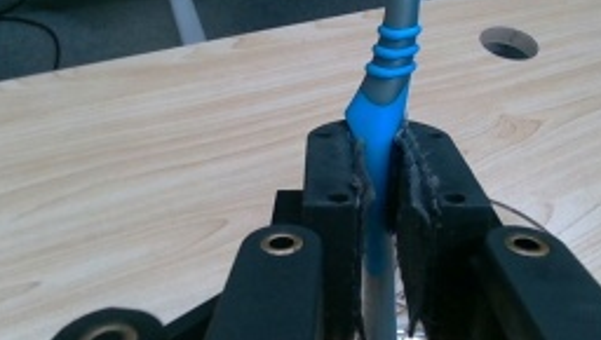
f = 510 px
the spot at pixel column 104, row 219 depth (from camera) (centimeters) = 29
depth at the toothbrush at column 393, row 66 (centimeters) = 10
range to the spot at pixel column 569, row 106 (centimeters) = 37
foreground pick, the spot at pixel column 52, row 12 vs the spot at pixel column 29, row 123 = spot at pixel column 29, row 123
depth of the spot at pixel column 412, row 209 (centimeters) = 9
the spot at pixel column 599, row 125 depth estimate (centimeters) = 35
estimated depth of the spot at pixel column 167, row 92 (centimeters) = 36
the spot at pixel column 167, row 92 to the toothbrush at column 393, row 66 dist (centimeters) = 29
